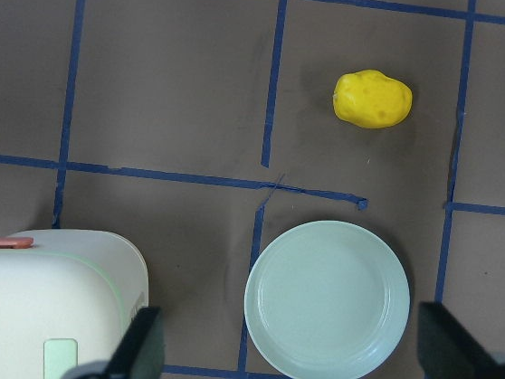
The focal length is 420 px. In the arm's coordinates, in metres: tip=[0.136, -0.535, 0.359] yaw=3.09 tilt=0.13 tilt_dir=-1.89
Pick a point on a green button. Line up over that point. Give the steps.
Green button: at (60, 351)
Going straight down, the gripper lands at: (257, 219)
Offset right in the picture ≈ -0.163 m
Offset up in the picture ≈ -0.083 m
Picture right, in the arm's axes = (cos(yaw), sin(yaw)) = (cos(3.09), sin(3.09)) = (-0.999, 0.052)
Picture up, in the arm's axes = (-sin(yaw), cos(yaw)) = (-0.052, -0.999)
Move = offset right * picture right + offset up * picture up = -0.163 * (-0.999, 0.052) + (-0.083) * (-0.052, -0.999) = (0.167, 0.074) m
New position = tip + move = (0.136, -0.535) + (0.167, 0.074) = (0.303, -0.461) m
Distance to move = sqrt(0.167^2 + 0.074^2) = 0.183 m
Lined up to begin with (within 0.02 m)? 0.183 >= 0.02, so no
